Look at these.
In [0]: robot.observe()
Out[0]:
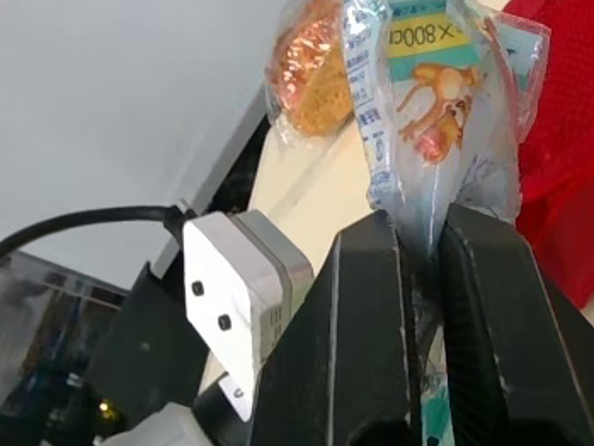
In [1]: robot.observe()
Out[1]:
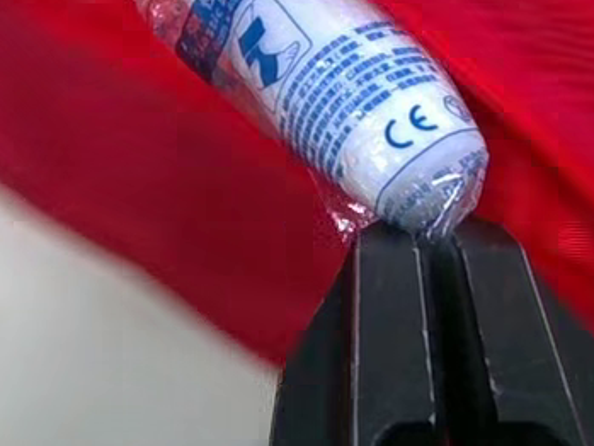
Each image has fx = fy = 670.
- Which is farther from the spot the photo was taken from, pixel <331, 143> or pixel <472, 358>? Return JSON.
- {"estimate": "pixel <331, 143>"}
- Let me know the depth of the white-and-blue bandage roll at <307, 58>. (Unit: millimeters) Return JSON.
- {"estimate_mm": 89}
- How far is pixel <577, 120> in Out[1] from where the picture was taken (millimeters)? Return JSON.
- {"estimate_mm": 92}
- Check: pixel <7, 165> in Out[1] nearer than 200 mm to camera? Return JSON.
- {"estimate": true}
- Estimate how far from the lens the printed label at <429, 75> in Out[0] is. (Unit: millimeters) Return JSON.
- {"estimate_mm": 94}
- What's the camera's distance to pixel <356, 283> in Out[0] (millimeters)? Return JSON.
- {"estimate_mm": 72}
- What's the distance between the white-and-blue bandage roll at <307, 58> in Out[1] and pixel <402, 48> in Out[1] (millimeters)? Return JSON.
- {"estimate_mm": 13}
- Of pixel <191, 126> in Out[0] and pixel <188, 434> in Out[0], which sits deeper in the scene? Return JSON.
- {"estimate": "pixel <191, 126> in Out[0]"}
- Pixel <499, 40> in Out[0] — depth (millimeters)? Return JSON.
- {"estimate_mm": 109}
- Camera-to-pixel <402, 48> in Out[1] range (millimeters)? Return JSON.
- {"estimate_mm": 87}
